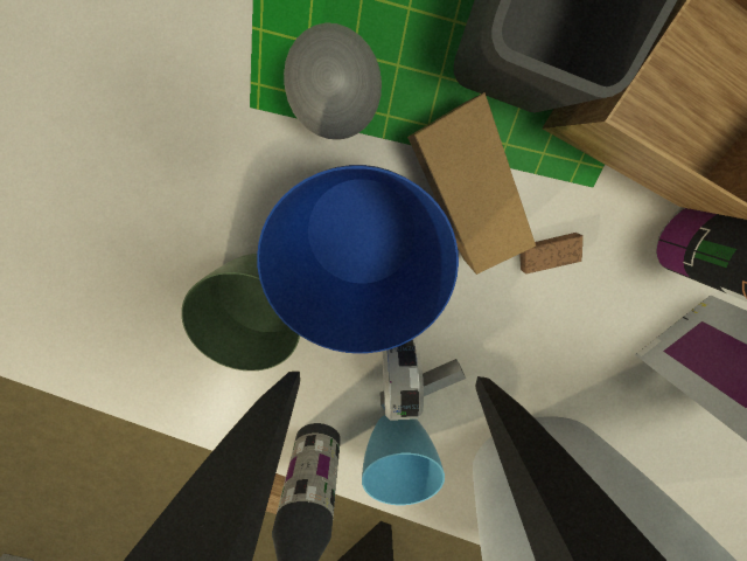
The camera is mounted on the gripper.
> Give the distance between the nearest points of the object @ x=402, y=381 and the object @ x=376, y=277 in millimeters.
33
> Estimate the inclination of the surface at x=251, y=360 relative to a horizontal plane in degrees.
88
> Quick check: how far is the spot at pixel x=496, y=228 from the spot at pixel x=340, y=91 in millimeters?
154
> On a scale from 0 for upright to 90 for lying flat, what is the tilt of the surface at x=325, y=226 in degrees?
90
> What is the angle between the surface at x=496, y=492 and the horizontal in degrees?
79
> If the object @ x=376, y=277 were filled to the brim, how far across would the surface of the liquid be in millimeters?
131
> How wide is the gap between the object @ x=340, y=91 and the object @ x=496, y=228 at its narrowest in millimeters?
31
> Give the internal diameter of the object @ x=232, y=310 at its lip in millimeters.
99
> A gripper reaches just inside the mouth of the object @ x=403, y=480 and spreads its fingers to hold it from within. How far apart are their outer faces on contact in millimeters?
90
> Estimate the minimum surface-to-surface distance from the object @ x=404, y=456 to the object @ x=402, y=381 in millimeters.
43
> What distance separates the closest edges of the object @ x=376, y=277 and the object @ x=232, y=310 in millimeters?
7
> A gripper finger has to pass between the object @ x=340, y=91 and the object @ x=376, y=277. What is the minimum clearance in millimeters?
20
